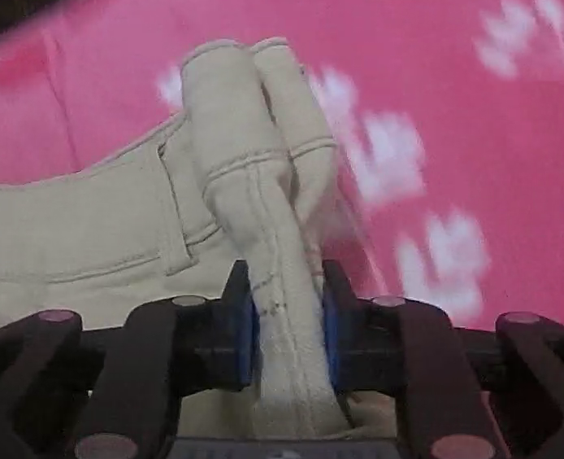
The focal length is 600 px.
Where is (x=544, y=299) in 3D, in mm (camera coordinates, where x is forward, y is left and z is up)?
(196, -90, -26)

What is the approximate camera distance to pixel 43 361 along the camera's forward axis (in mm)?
78

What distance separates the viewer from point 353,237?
0.226 m

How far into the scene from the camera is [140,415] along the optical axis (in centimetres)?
6.9

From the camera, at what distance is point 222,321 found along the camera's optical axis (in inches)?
4.09

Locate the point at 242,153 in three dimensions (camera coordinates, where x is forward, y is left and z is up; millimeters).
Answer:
(145, 9, 18)

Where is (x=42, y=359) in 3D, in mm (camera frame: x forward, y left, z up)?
(79, 33, -19)

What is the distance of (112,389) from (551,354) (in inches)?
2.36

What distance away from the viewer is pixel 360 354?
9.7cm

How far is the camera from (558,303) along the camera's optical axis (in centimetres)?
19.3

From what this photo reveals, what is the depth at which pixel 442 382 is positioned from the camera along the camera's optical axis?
7.6 centimetres

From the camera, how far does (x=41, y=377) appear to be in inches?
2.97

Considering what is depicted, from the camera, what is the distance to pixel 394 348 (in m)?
0.096
